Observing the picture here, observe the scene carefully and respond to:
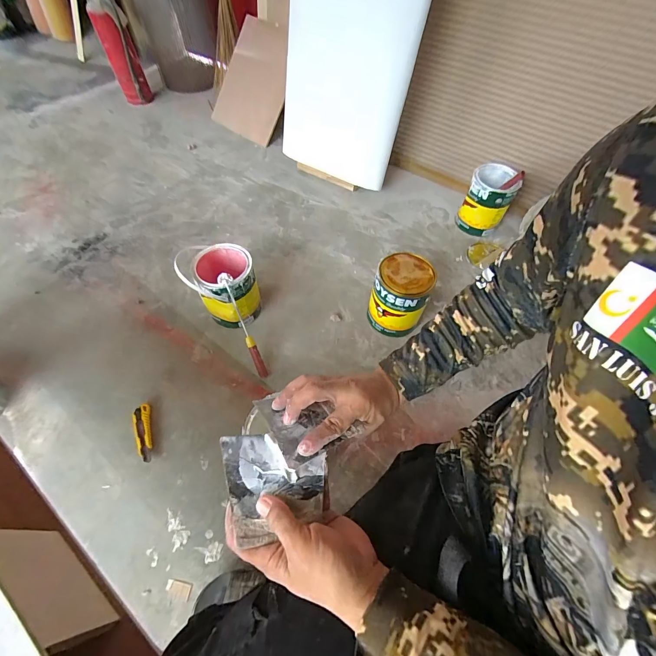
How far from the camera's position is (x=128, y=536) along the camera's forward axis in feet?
2.36

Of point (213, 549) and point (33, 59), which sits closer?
point (213, 549)

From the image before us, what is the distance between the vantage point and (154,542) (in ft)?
2.35

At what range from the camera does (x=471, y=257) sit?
122.8cm

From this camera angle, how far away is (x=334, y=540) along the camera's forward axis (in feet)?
0.97

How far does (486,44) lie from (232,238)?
3.595ft

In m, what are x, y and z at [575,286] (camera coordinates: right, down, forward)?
(0.169, -0.028, 0.227)

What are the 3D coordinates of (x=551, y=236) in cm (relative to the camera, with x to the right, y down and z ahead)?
(18.1, -7.5, 27.0)

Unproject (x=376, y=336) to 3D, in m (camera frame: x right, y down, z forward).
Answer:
(0.150, 0.025, 1.029)

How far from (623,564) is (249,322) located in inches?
35.53

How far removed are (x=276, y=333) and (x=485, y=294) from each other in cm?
68.4

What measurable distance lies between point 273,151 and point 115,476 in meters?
1.38

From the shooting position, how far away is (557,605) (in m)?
0.26

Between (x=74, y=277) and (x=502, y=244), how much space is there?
4.874 ft

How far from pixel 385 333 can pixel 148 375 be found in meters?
0.69

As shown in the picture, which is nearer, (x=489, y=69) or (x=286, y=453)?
(x=286, y=453)

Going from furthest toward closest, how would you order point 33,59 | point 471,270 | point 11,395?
point 33,59
point 471,270
point 11,395

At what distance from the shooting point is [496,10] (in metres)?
1.03

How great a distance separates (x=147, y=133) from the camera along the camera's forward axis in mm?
1568

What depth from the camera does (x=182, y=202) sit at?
1.34 meters

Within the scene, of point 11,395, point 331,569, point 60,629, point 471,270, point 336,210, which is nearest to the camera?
point 331,569

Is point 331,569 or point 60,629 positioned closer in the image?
point 331,569

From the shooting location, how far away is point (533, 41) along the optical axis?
1129 mm
